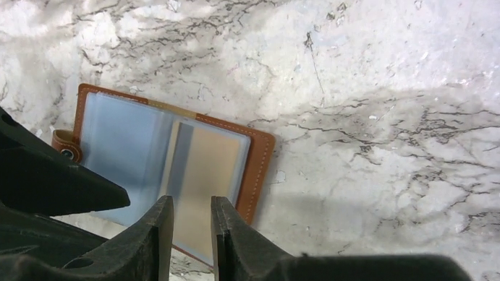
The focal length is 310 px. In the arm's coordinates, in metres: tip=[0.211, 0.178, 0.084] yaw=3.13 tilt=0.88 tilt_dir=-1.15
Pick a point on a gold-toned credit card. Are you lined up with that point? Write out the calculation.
Gold-toned credit card: at (208, 173)
Spot straight below the gripper: (239, 183)
Error right in the picture: about -0.023 m
Error up in the picture: about 0.006 m
Picture right, in the arm's axes = (cos(yaw), sin(yaw)) = (cos(3.13), sin(3.13)) = (-1.000, 0.012)
Picture up, in the arm's axes = (-sin(yaw), cos(yaw)) = (-0.012, -1.000)
Move = error right * picture right + error up * picture up = -0.023 * (-1.000, 0.012) + 0.006 * (-0.012, -1.000) = (0.023, -0.006) m
New position = tip + move = (0.211, 0.178) + (0.023, -0.006) = (0.234, 0.172) m
Length of the move = sqrt(0.023^2 + (-0.006)^2) = 0.024 m
Lined up (within 0.02 m)? 0.024 >= 0.02, so no
